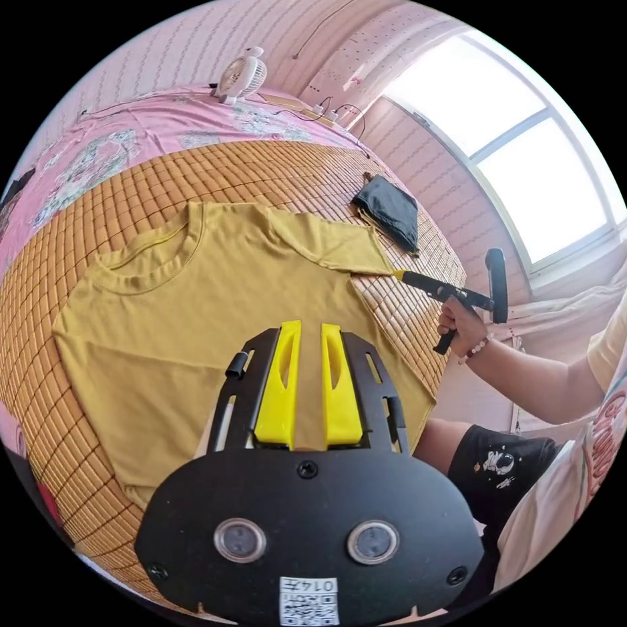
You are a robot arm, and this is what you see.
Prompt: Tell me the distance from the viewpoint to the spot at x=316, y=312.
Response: around 26.8 cm

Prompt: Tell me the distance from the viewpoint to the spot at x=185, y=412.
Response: around 15.2 cm

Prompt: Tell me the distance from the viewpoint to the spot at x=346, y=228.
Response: around 37.1 cm

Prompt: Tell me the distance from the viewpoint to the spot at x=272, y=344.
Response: around 9.8 cm

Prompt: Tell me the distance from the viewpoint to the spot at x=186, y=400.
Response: around 15.8 cm

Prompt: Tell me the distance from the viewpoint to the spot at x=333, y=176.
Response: around 43.5 cm

